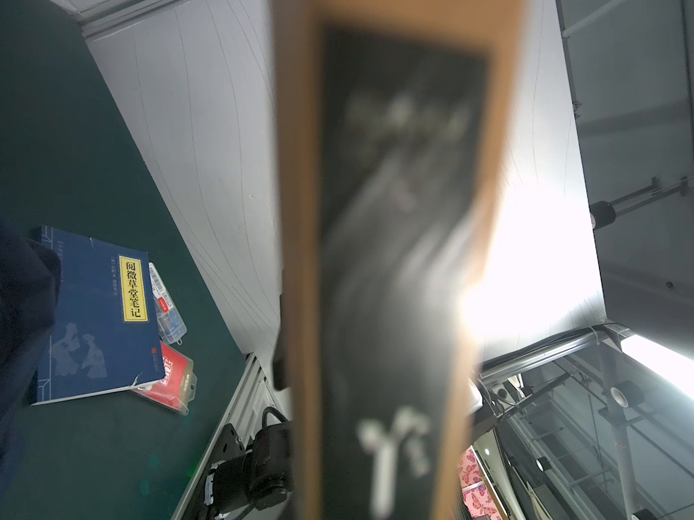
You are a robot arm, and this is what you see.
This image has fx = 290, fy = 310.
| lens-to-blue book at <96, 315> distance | 37cm |
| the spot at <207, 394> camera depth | 53cm |
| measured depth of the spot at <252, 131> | 63cm |
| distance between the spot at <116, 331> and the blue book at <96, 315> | 3cm |
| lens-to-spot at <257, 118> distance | 63cm |
